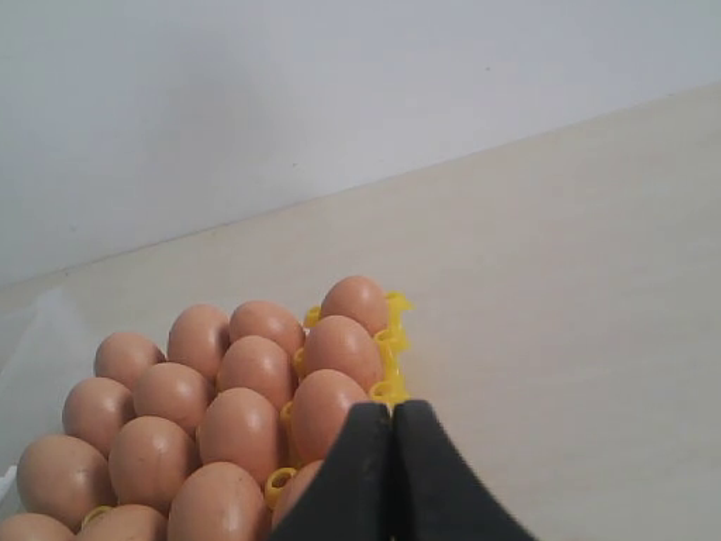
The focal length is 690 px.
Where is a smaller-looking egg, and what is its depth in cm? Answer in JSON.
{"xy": [124, 354], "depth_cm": 43.2}
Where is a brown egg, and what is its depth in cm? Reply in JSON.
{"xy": [62, 471], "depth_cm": 35.2}
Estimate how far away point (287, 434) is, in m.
0.35
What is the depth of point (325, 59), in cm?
64.5
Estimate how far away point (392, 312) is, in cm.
42.8
